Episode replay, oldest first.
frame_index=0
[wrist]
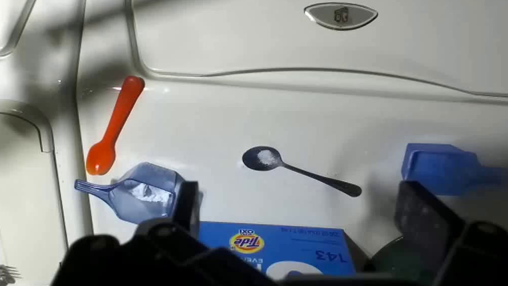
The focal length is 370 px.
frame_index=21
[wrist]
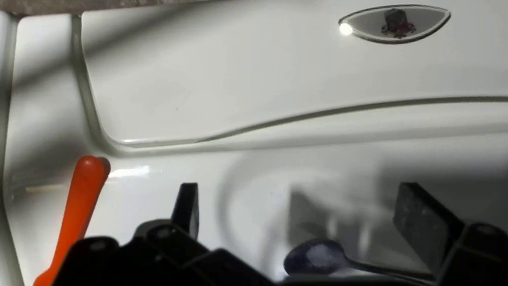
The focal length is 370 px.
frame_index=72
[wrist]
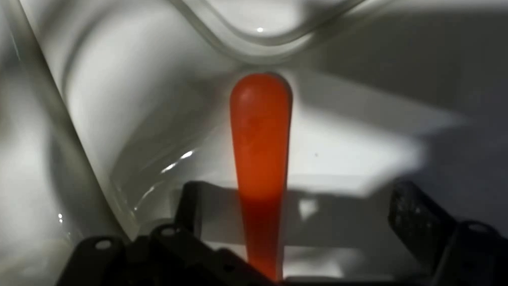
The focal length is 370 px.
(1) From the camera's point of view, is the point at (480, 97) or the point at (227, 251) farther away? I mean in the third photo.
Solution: The point at (480, 97)
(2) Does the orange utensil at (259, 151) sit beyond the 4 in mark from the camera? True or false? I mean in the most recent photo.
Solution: True
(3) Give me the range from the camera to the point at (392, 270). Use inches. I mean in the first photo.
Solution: Roughly 22.1 in
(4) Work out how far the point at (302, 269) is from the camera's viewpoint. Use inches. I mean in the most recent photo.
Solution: Roughly 7.0 in
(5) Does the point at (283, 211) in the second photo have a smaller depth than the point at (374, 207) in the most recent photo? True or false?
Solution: False
